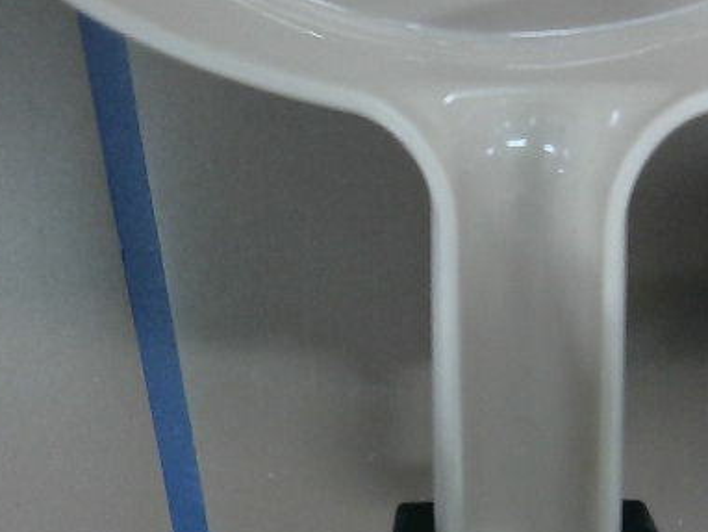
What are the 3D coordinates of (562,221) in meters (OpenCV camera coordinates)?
(0.036, -0.008, 0.148)

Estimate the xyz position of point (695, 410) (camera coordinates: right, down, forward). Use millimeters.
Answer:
(86, 36, 209)

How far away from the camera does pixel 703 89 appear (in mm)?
141

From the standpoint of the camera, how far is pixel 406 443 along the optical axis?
221 millimetres

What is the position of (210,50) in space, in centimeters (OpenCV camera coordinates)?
(-2.4, -3.6, 15.3)

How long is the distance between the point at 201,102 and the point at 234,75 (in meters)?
0.059

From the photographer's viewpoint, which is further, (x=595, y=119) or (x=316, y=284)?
(x=316, y=284)

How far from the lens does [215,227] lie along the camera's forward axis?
214mm

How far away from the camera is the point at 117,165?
0.214 metres

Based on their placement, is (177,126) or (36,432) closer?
(177,126)

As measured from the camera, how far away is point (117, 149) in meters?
0.213

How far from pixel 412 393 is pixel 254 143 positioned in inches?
2.82

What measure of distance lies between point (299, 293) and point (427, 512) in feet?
0.273

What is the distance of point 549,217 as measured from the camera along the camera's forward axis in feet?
0.489

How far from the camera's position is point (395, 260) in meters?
0.210

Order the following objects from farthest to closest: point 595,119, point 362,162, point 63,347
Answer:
1. point 63,347
2. point 362,162
3. point 595,119

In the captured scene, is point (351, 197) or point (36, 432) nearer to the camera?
point (351, 197)

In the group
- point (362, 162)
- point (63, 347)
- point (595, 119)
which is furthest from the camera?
point (63, 347)

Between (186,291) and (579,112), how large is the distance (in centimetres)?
11.2

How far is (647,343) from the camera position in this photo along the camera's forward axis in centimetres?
20.6

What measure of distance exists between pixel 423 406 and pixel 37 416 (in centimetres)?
10.0

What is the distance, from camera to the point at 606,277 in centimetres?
14.4

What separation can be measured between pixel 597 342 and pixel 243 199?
3.89 inches
